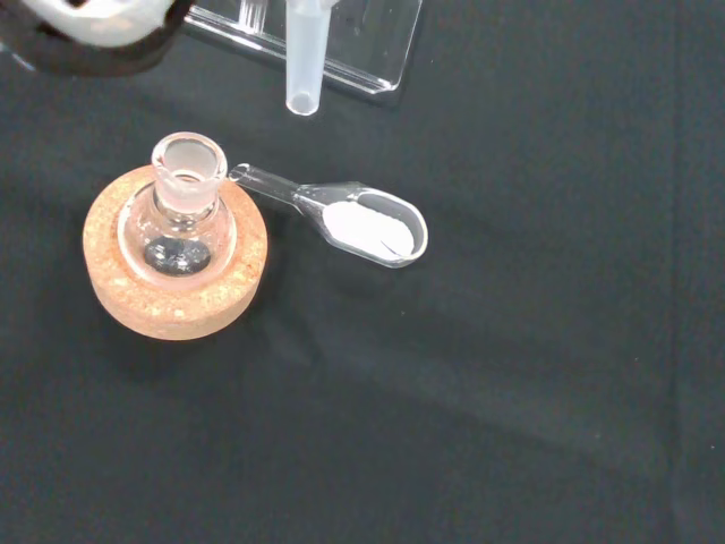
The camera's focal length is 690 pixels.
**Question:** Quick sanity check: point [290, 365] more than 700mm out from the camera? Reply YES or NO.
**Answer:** NO

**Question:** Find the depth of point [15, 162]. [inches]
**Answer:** 13in

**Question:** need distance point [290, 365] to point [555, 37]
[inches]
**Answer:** 12in

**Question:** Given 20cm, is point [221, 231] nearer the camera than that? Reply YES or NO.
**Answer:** NO

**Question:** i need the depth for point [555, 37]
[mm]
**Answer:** 471mm

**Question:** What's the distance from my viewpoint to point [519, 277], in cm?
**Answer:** 38cm

